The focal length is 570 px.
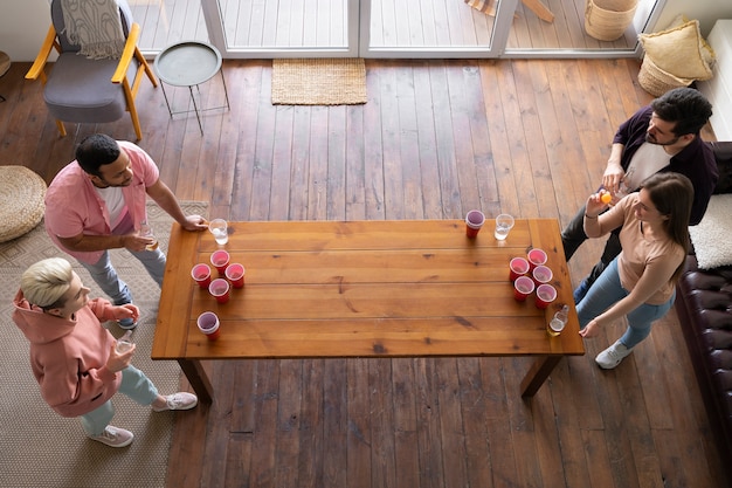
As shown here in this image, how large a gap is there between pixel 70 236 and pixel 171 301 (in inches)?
19.9

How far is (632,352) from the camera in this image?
3.21m

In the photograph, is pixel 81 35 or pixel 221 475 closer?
pixel 221 475

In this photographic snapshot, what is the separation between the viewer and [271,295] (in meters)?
2.56

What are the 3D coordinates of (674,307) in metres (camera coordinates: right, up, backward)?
(1.82, -0.37, -3.35)

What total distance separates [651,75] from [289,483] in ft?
12.6

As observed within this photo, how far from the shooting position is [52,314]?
202 centimetres

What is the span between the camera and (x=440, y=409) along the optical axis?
9.92ft

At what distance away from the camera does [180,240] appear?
2727 millimetres

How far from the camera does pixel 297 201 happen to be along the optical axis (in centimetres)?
382

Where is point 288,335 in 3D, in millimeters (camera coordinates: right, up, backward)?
(-335, -393, -2449)

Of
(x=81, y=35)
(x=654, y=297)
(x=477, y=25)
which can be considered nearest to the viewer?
(x=654, y=297)

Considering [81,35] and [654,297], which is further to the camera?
[81,35]

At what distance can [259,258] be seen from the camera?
2668mm

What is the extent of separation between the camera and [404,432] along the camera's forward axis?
295cm

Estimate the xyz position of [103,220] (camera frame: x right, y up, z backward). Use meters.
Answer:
(-1.18, 0.10, -2.54)

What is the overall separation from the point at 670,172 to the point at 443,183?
5.89 feet

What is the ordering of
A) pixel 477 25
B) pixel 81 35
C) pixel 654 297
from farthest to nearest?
pixel 477 25 → pixel 81 35 → pixel 654 297

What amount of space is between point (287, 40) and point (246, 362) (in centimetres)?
273

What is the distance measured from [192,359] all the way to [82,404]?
0.45 metres

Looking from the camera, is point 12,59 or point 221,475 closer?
point 221,475

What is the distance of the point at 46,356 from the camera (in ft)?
6.77

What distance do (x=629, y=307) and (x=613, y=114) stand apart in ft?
7.93
